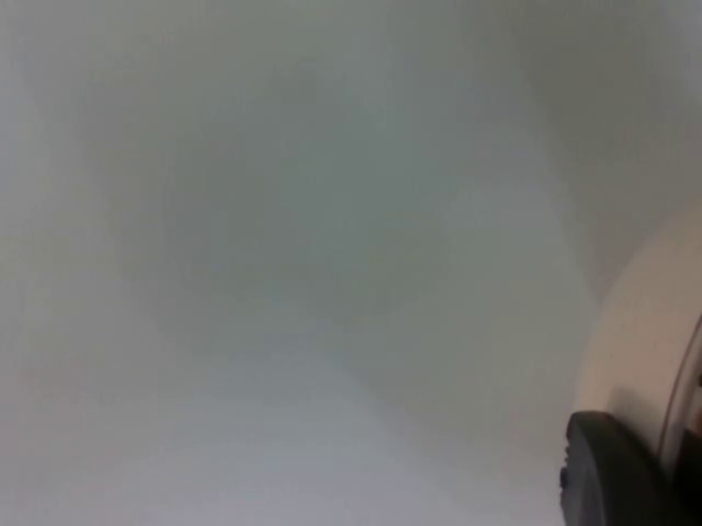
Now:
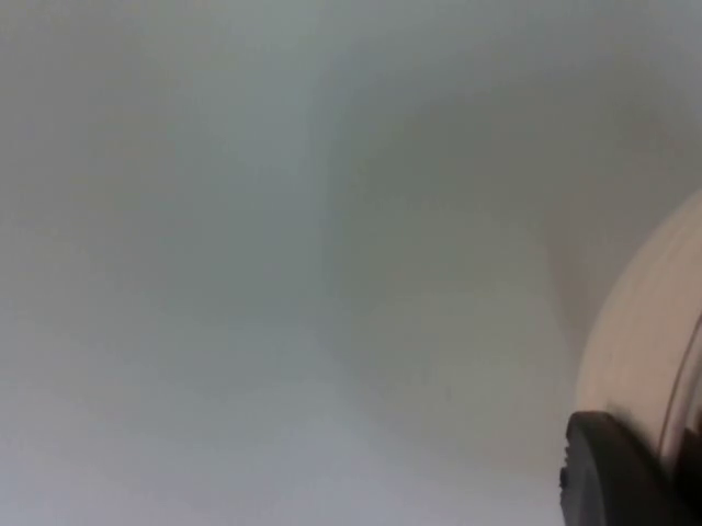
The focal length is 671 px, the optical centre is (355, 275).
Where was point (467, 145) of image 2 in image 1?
[186, 174]
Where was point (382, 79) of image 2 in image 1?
[90, 148]
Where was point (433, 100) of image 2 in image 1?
[141, 147]
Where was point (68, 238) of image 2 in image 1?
out of view
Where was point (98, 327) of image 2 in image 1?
out of view
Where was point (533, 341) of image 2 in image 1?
[310, 320]
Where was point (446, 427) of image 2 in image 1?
[260, 418]
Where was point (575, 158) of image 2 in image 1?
[288, 146]
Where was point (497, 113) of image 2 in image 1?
[201, 135]
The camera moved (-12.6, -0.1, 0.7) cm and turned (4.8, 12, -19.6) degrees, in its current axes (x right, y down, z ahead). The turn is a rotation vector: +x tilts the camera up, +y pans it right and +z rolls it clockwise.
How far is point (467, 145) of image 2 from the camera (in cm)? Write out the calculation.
Match in image 1: (186, 174)
Lens distortion: small
With the camera's turn undone = (186, 174) rotated by (-4.8, -12, 19.6) degrees = (70, 146)
Shift in x = 70 - 467 = -397 px
Pixels from centre = 70 - 355 = -285 px
Depth = (focal length * move right - pixels from centre * move ahead) / shift = (671 * (-12.6) - (-285) * 0.7) / (-397) = (-8454.6 - (-199.5)) / (-397) = -8255.1 / (-397) = 20.8 cm
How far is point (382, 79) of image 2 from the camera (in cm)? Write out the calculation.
Match in image 1: (90, 148)
Lens distortion: small
With the camera's turn undone = (90, 148) rotated by (-4.8, -12, 19.6) degrees = (-23, 81)
Shift in x = -23 - 382 = -405 px
Pixels from centre = -23 - 355 = -378 px
Depth = (focal length * move right - pixels from centre * move ahead) / shift = (671 * (-12.6) - (-378) * 0.7) / (-405) = (-8454.6 - (-264.6)) / (-405) = -8190 / (-405) = 20.2 cm
